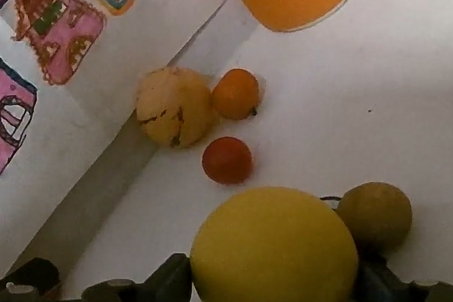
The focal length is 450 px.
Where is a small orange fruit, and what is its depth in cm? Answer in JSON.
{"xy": [236, 93], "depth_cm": 25.5}
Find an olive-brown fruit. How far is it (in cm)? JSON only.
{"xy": [376, 215], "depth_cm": 16.1}
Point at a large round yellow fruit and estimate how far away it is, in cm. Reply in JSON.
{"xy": [273, 264], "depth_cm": 12.1}
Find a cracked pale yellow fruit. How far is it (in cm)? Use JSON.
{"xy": [174, 106], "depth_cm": 24.9}
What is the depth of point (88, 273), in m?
0.251
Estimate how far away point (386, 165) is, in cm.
19.8
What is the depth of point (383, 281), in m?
0.110
